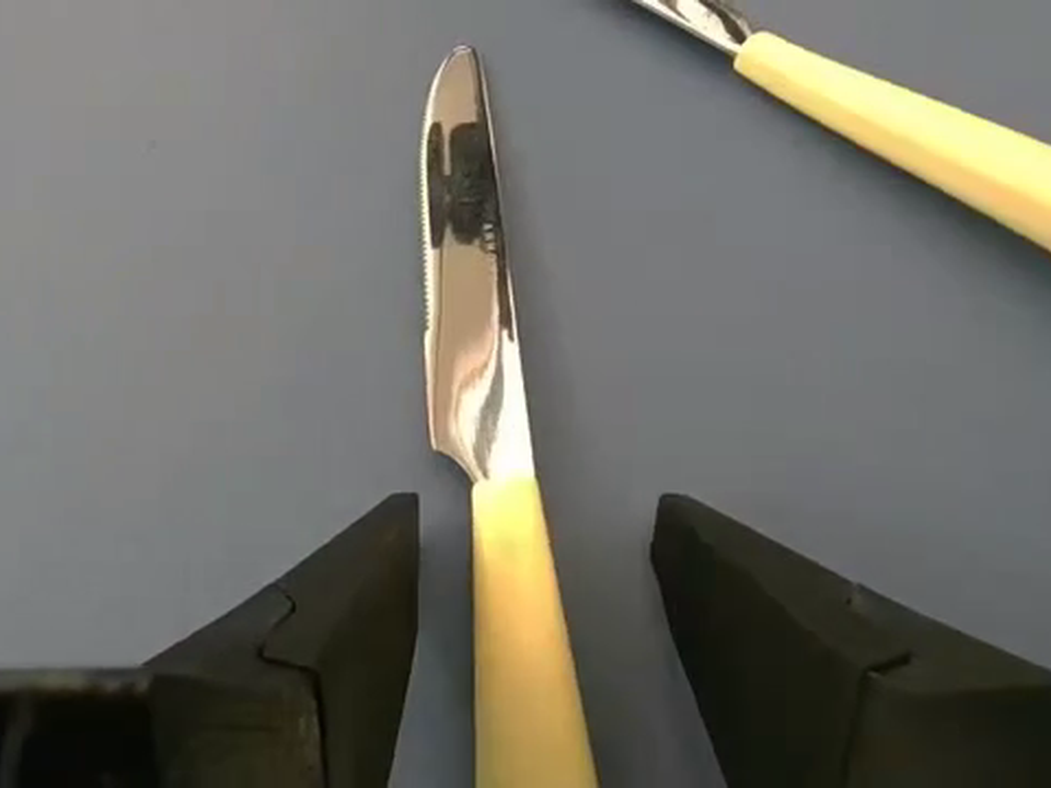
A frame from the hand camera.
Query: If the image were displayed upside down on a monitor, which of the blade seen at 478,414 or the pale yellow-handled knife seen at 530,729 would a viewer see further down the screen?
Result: the blade
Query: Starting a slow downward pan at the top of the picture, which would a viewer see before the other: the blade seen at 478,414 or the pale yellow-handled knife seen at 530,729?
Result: the blade
